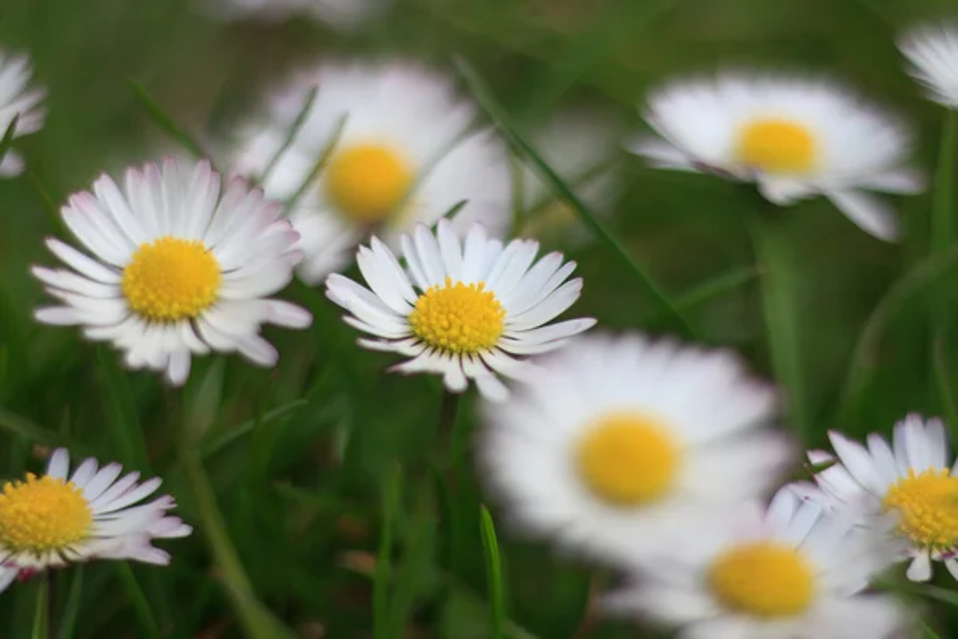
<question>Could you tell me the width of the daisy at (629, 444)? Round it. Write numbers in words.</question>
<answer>two centimetres</answer>
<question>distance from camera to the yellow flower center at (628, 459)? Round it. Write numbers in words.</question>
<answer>thirteen centimetres</answer>
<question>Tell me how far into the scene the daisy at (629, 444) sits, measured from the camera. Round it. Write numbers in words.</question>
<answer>thirteen centimetres</answer>
